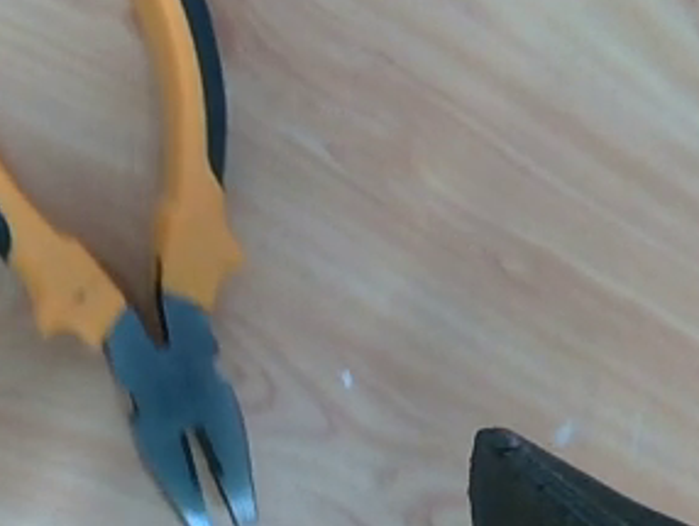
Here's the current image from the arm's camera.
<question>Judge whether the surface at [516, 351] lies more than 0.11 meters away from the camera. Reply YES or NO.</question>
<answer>YES</answer>
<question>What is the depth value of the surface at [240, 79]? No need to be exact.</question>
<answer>around 0.24 meters</answer>
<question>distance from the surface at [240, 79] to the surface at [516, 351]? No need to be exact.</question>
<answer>around 0.10 meters</answer>
